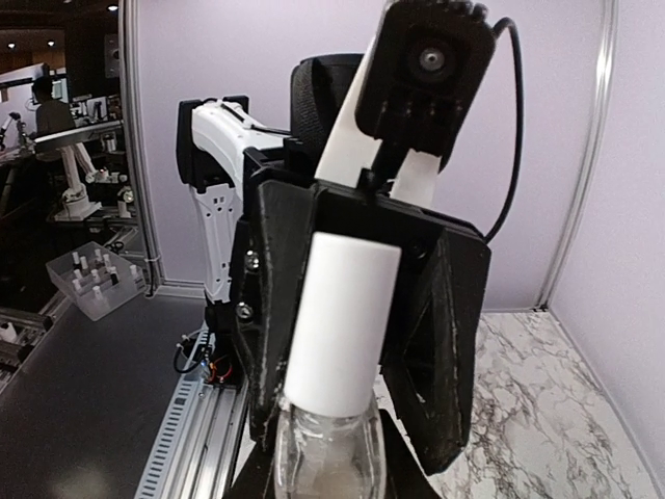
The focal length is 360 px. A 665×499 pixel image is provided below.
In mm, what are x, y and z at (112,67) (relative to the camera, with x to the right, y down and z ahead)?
(-527, -448, 714)

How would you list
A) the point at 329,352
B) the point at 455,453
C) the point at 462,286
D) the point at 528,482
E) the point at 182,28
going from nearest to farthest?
the point at 329,352 < the point at 455,453 < the point at 462,286 < the point at 528,482 < the point at 182,28

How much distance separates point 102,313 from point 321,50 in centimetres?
73.2

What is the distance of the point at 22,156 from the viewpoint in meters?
2.46

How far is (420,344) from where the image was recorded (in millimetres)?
122

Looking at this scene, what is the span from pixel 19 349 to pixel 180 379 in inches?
15.44

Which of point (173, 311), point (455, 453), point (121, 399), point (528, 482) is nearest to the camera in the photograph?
point (455, 453)

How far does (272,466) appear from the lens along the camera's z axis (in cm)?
6.3

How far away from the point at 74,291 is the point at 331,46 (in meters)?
0.78

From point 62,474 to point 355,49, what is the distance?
0.89 meters

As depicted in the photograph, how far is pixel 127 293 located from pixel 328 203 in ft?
2.63

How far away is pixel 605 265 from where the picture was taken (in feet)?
2.06

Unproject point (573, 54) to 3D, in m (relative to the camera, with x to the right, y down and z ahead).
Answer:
(0.562, -0.430, 0.588)

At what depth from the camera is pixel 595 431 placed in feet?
1.51

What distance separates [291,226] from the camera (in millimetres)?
109

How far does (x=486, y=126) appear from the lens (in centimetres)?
67.0

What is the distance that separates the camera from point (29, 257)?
2.31 meters

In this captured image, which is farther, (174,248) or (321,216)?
(174,248)

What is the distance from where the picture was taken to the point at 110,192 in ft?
3.84

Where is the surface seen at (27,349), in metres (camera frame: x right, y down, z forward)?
(-0.642, 0.225, 0.571)

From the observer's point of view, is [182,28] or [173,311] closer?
[182,28]

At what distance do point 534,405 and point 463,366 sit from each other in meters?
0.63

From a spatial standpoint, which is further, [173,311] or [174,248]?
[174,248]
